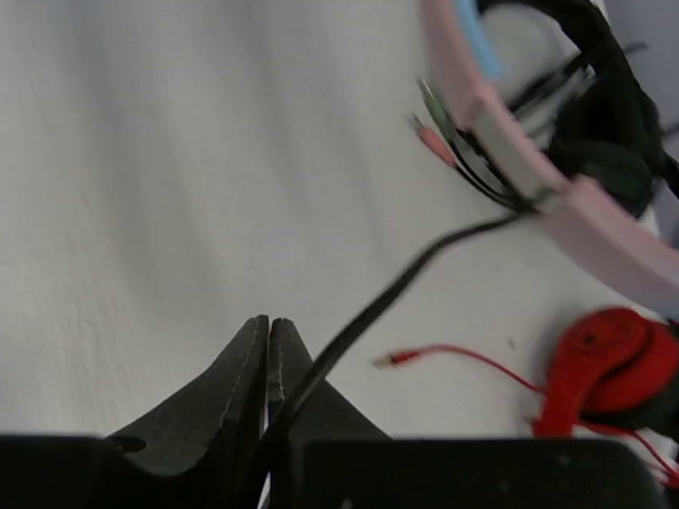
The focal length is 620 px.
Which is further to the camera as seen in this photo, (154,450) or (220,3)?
(220,3)

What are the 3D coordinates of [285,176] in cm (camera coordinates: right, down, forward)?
(-3.3, -4.6, 36.6)

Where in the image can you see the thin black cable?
(420, 269)

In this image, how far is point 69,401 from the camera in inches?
11.17

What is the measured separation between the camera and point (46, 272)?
0.935ft

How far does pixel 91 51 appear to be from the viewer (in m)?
0.310

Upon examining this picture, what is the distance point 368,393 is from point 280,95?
0.190 m

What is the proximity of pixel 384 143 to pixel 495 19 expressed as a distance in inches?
6.35

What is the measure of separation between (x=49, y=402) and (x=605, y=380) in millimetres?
343

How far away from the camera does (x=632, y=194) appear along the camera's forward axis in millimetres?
431

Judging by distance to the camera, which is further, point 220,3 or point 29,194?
point 220,3

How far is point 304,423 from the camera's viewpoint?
0.082 m

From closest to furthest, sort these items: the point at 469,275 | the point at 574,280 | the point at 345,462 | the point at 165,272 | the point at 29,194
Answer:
the point at 345,462 < the point at 29,194 < the point at 165,272 < the point at 469,275 < the point at 574,280

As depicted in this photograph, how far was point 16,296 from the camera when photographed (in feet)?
0.906

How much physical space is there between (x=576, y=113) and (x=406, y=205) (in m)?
0.164

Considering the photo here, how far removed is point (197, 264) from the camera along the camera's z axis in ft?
1.077

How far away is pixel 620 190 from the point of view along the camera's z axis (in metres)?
0.427

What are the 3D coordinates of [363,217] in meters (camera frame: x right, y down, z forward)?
(0.015, -0.023, 0.395)
